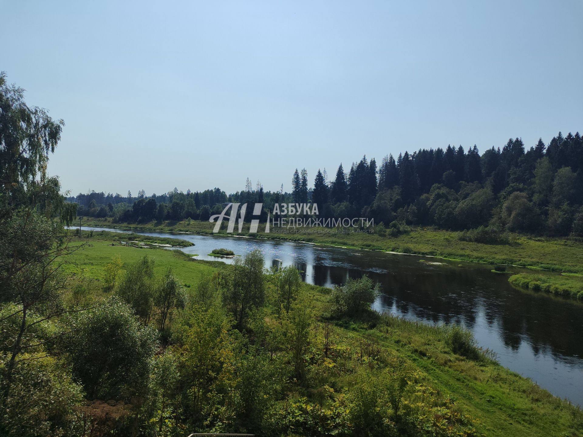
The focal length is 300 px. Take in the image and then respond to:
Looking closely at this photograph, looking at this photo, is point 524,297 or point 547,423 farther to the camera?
point 524,297

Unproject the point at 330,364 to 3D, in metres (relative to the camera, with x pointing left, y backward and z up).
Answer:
(-2.06, -16.03, -7.70)

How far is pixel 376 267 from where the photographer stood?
53594 mm

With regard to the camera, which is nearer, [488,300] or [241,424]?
[241,424]

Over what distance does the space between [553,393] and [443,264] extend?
4533 centimetres

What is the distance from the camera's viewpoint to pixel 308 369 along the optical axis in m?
15.4

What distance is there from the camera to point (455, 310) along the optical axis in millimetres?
30703

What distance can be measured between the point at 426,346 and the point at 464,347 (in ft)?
8.02

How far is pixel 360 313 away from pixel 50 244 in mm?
22681

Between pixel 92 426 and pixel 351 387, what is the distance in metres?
9.86

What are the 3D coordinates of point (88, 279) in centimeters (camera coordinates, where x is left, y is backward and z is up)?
(1734, -2594, -518)

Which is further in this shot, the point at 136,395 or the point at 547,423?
the point at 547,423

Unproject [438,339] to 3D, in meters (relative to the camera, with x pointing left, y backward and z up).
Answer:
(-10.66, -22.06, -8.81)

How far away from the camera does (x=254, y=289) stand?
2175cm

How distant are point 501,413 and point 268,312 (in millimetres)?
14890

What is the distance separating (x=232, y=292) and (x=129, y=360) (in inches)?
458

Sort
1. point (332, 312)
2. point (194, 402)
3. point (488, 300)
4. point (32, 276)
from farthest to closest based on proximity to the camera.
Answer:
point (488, 300)
point (332, 312)
point (194, 402)
point (32, 276)

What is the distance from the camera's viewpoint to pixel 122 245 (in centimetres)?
6181

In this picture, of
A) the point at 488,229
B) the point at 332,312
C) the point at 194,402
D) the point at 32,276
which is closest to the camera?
the point at 32,276

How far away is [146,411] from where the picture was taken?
925 cm

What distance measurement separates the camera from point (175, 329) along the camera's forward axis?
16859 mm

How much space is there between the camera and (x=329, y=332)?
2175 cm

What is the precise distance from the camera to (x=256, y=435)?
10133mm
